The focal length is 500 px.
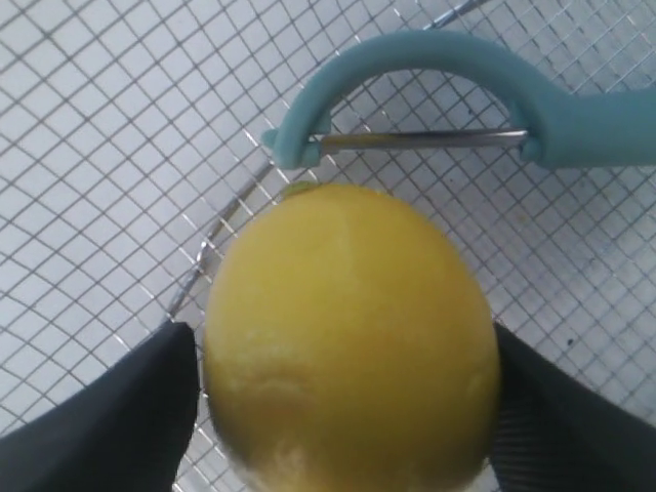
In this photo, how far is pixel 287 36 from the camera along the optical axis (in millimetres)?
152

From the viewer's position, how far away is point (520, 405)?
9.2 cm

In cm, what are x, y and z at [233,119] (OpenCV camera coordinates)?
(-2.8, -3.1, 15.1)

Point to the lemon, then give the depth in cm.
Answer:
(349, 339), 9.2 cm

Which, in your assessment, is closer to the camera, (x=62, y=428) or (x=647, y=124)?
(x=62, y=428)

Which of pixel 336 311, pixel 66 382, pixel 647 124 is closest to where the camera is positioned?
pixel 336 311

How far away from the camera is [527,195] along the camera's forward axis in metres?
0.142

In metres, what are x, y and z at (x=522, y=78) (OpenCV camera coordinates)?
(0.047, -0.035, 0.122)

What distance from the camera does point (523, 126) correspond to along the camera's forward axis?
12.7 cm

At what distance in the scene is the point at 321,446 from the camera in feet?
0.300

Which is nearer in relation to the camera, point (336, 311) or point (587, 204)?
point (336, 311)

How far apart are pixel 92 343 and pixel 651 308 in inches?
6.07

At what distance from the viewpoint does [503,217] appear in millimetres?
142

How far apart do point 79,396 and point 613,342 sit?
0.430 ft

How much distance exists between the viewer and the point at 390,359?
91mm

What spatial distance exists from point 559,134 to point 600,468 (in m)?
0.079

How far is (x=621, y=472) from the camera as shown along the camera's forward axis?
62 millimetres
